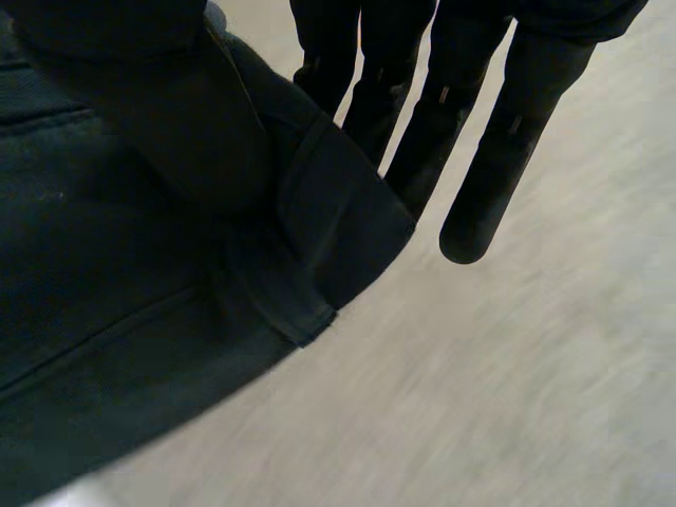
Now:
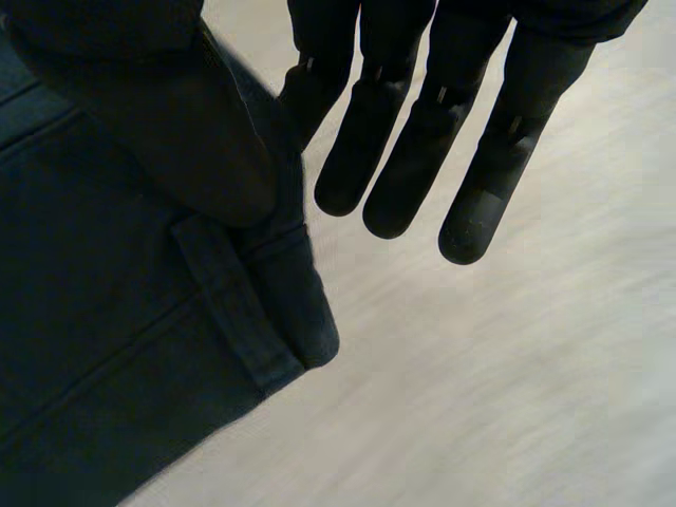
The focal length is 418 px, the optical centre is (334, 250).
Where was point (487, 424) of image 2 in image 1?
[570, 358]
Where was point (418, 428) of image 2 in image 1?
[501, 375]
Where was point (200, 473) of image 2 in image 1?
[297, 458]
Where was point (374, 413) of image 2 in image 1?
[453, 369]
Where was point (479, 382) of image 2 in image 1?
[552, 319]
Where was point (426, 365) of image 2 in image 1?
[495, 313]
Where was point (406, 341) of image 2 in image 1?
[469, 293]
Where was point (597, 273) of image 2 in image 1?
[652, 185]
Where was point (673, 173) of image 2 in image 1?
out of view
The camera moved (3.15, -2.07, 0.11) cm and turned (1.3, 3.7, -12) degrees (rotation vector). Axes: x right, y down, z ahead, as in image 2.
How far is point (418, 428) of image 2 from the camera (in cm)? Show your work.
In image 1: (501, 375)
Lens distortion: small
With the camera's turn undone = (501, 375) rotated by (-1.3, -3.7, 12) degrees = (442, 411)
Shift in x = 442 − 418 = 24 px
Pixels from centre = 442 − 334 = 108 px
Depth = (focal length × move right − pixels from centre × move ahead) ÷ shift = (418 × 3.15 − 108 × 0.11) ÷ 24 = (1316.7 − 11.88) ÷ 24 = 1304.82 ÷ 24 = 54.4 cm
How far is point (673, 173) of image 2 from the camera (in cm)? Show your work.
In image 1: out of view, so can't triangulate
Depth ≈ 67.8 cm
